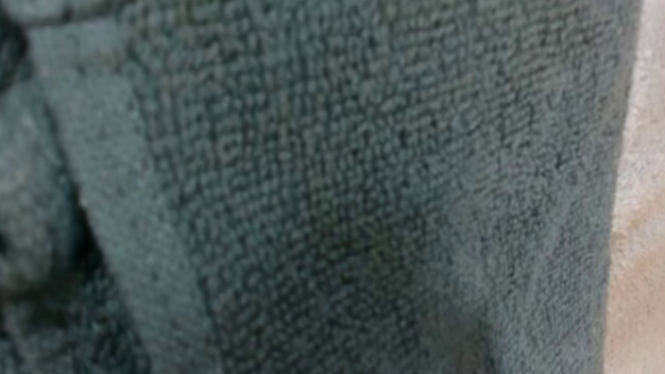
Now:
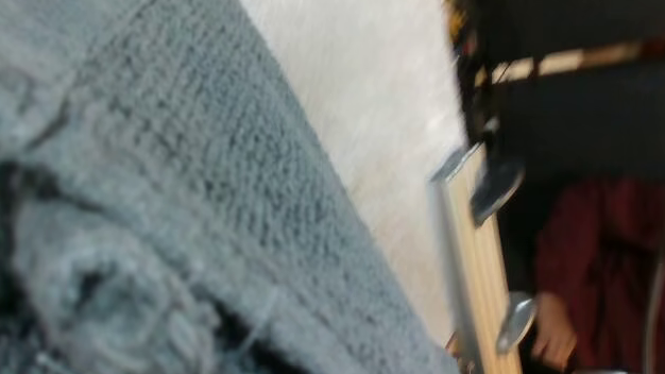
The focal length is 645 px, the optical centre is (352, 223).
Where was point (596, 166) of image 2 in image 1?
out of view
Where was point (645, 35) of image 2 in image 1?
out of view
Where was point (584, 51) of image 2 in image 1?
out of view
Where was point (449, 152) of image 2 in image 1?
out of view
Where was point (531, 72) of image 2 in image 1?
out of view
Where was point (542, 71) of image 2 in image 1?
out of view
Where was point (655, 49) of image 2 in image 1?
out of view
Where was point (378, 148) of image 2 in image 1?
out of view
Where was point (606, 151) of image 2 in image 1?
out of view
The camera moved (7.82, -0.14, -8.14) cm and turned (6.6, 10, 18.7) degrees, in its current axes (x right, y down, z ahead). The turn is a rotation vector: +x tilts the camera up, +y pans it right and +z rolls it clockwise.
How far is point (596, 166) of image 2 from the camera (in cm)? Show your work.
Same point in image 1: out of view, so can't triangulate
Depth by eye ≈ 110.3 cm
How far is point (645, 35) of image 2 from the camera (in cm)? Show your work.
Same point in image 1: out of view, so can't triangulate
Depth by eye ≈ 104.0 cm
